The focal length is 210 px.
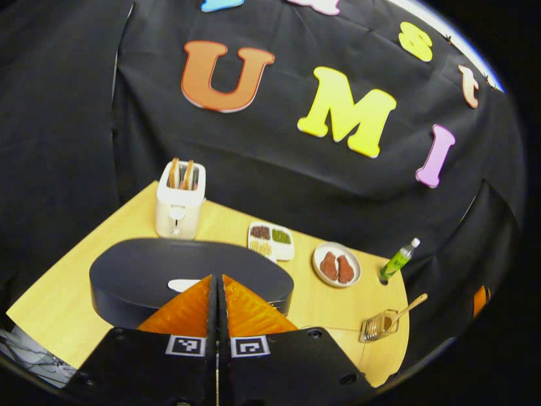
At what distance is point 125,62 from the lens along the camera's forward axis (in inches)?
17.81

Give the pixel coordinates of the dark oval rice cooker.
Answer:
(146, 276)

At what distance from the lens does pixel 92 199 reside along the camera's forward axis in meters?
0.652

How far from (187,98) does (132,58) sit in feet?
0.998

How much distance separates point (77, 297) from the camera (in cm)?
24.7

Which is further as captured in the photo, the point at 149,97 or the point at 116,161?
the point at 116,161

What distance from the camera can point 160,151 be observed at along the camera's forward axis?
2.253ft

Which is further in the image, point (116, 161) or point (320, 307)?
point (116, 161)

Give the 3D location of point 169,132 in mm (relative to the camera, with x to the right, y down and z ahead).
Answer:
(-351, -291, 646)

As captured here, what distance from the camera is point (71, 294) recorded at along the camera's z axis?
0.242m

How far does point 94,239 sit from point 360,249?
101.9 cm

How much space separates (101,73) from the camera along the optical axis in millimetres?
406

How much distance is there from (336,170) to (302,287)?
469mm

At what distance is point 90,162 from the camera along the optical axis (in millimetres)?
567

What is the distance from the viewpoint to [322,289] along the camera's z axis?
0.538 meters

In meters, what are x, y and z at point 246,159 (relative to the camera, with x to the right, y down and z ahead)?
(-0.080, -0.172, 0.719)

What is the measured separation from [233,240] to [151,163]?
1.608 ft
